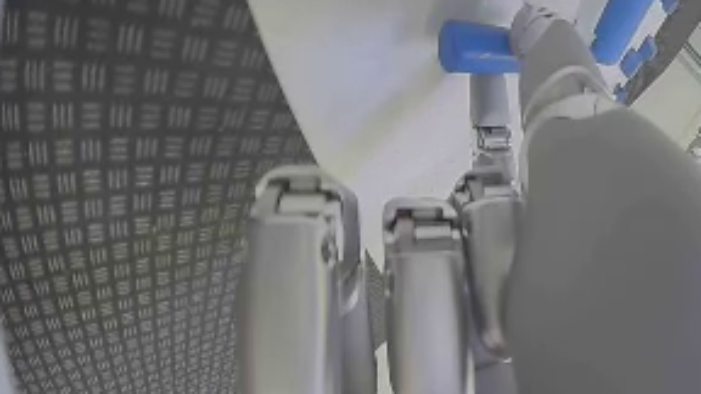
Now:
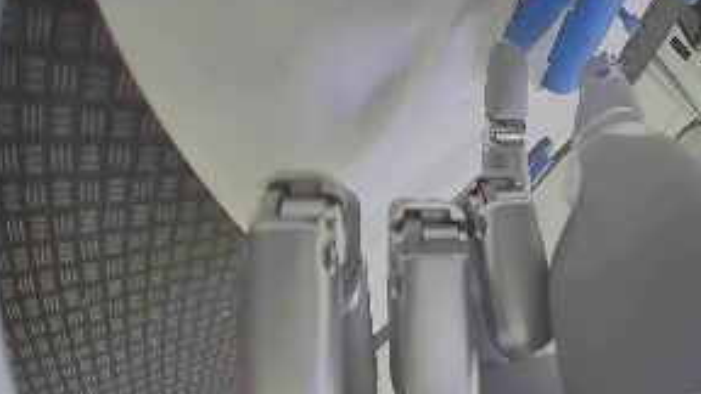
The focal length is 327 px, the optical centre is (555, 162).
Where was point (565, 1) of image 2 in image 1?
out of view
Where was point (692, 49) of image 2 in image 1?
out of view
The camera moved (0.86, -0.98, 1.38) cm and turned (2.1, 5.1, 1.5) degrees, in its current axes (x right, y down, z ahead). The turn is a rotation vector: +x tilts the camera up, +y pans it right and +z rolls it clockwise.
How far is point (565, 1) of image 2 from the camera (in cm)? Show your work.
Match in image 1: out of view, so can't triangulate
Depth by eye ≈ 12.1 cm
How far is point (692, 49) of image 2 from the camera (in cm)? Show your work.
Match in image 1: out of view, so can't triangulate
Depth by eye ≈ 183.8 cm
